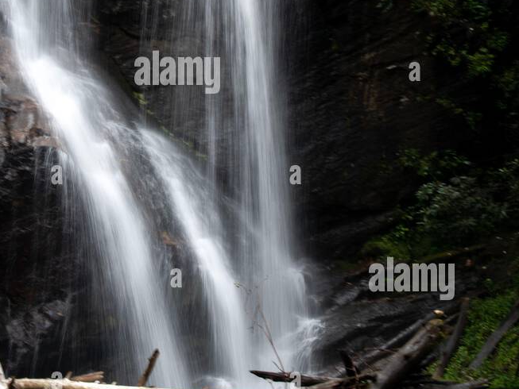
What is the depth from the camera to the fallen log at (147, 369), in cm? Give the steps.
Opposite edges: (158, 349), (140, 386)
Physical size across the line of sight ≈ 36.4 cm
Size in pixels = √((158 − 140)² + (386 − 349)²) = 41 px
Focal length ≈ 870 px
Distance = focal length × physical size ÷ size in pixels = 870 × 36.4 ÷ 41 = 772.4 cm
